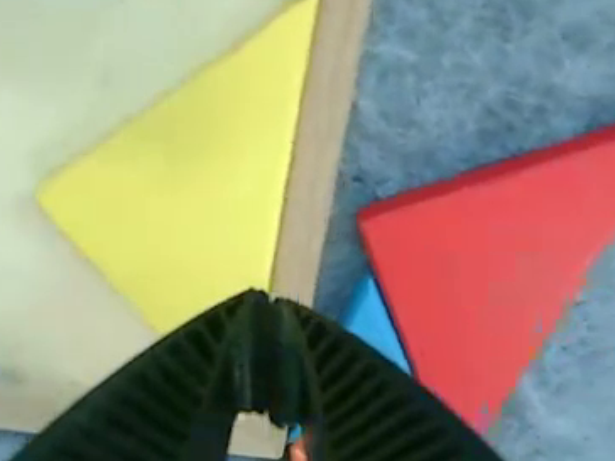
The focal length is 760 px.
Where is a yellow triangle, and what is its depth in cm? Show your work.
Pixel: (190, 179)
Edge pixels: (171, 91), (276, 237)
Apparent size = √((276 - 171)² + (237 - 91)²) = 180 px
True size ≈ 3.7 cm
Distance = focal length · true size / apparent size = 760 · 3.7 / 180 = 15.6 cm
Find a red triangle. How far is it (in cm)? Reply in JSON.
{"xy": [511, 247], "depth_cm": 15.7}
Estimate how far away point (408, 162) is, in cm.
16.1
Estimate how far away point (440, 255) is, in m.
0.158
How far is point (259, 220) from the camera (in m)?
0.156
